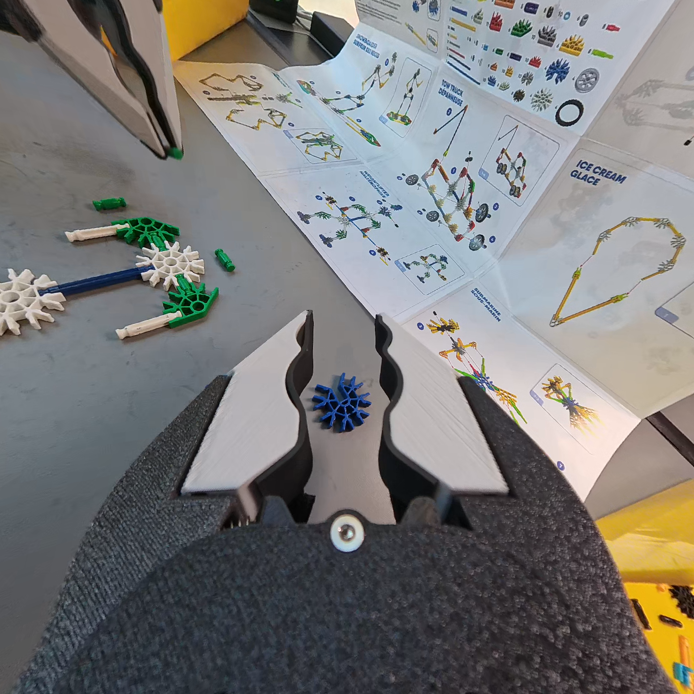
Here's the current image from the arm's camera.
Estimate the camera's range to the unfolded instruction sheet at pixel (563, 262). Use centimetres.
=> The camera is 25.9 centimetres from the unfolded instruction sheet at pixel (563, 262).
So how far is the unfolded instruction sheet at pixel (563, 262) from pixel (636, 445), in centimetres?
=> Looks like 18.0 centimetres.
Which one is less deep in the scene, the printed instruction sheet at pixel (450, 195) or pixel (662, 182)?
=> Pixel (662, 182) is closer.
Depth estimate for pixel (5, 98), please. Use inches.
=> Depth: 8.4 inches.
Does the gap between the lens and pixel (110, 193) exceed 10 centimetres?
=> Yes.
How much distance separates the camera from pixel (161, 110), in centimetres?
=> 17.9 centimetres from the camera.
